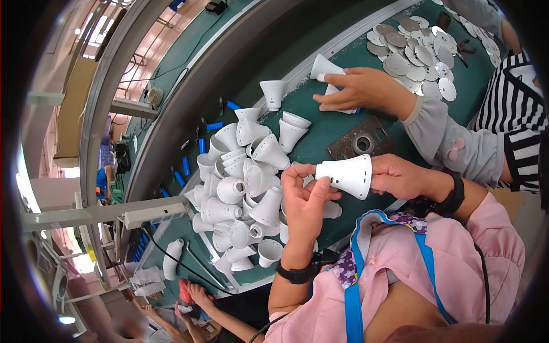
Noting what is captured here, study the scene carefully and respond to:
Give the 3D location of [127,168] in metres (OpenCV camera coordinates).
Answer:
(-1.077, -0.019, 0.841)

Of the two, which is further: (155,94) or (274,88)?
(155,94)

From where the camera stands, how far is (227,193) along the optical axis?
0.379 meters

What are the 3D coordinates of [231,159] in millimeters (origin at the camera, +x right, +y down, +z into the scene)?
(-126, -28, 404)

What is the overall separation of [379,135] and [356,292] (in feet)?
0.990

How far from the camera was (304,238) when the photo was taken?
240 mm

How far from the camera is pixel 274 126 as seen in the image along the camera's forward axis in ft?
1.415

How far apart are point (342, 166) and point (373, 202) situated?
182mm

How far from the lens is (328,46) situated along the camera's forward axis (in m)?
0.365

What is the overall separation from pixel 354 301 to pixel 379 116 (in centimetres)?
34.6

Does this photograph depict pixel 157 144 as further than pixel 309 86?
Yes

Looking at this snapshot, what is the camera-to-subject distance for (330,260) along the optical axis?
0.260m

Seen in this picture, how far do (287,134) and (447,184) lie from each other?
0.317 metres

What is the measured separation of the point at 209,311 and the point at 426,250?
0.719 metres

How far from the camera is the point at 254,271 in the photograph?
17.94 inches

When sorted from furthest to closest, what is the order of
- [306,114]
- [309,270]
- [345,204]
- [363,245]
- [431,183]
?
[306,114]
[345,204]
[309,270]
[363,245]
[431,183]

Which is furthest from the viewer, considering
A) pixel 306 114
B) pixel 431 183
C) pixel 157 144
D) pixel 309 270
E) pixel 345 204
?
pixel 157 144

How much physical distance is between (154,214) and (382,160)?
1.873 ft

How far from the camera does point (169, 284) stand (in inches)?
27.85

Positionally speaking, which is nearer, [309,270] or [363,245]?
[363,245]

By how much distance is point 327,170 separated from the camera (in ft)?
0.777

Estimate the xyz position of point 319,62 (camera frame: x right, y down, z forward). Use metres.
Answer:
(0.076, -0.235, 0.323)

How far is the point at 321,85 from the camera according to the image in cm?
38.0
